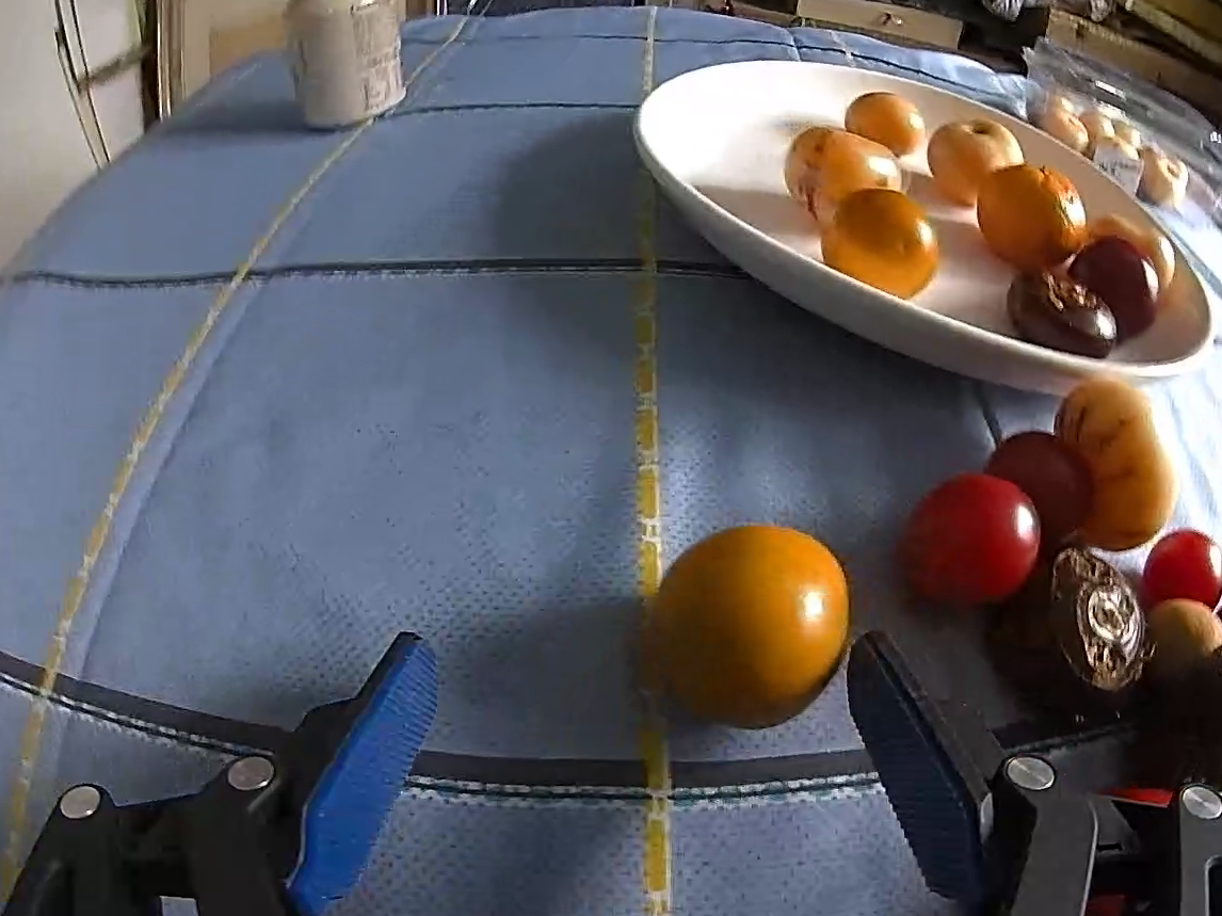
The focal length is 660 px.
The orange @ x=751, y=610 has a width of 3.5 cm.
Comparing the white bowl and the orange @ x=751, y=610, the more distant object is the white bowl.
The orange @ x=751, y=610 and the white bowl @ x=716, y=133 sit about 23.6 cm from each other.
